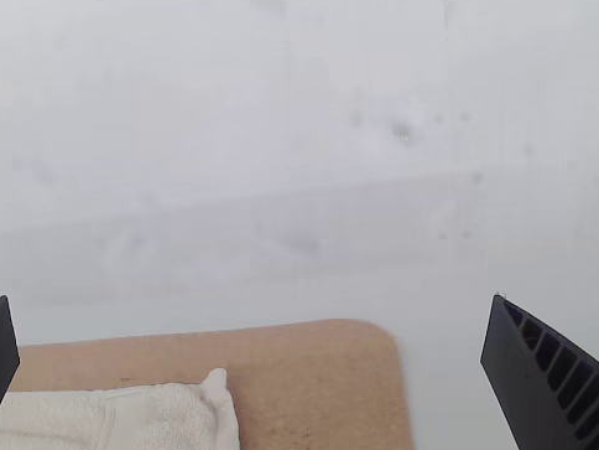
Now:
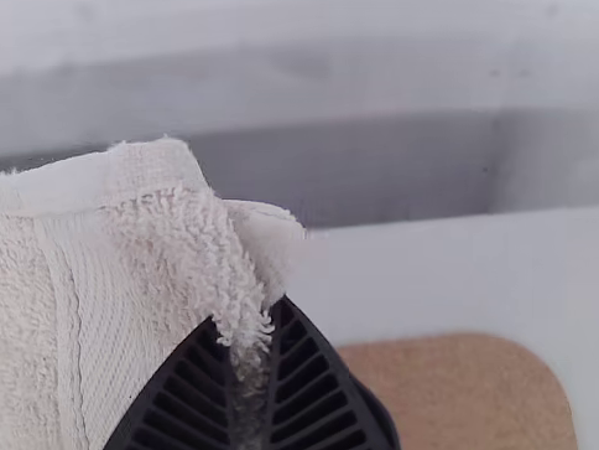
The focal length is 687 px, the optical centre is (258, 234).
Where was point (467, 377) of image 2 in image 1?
[332, 336]
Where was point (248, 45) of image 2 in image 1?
[259, 228]
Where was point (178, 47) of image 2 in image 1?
[211, 230]
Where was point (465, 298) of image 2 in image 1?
[341, 307]
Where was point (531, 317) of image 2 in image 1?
[381, 313]
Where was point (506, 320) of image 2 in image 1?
[365, 315]
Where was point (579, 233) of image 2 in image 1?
[425, 275]
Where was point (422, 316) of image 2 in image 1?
[313, 315]
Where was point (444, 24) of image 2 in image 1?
[397, 201]
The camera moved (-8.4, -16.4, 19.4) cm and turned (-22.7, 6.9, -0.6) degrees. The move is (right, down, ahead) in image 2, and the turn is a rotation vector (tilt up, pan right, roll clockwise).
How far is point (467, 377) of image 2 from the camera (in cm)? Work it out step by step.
Match in image 1: (332, 336)
Lens distortion: too large to triangulate
Depth ≈ 24.3 cm
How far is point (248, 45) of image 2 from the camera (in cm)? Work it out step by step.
Match in image 1: (259, 228)
Lens distortion: too large to triangulate
Depth ≈ 54.7 cm
